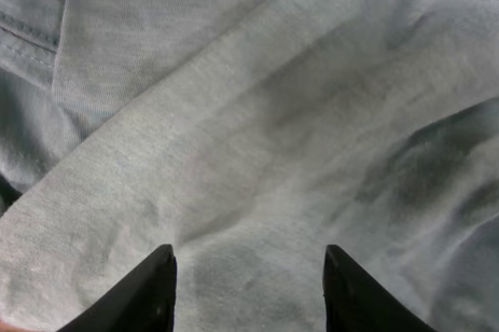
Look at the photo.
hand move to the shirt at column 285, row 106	1.2 centimetres to the right, then 2.8 centimetres up, then 4.6 centimetres forward
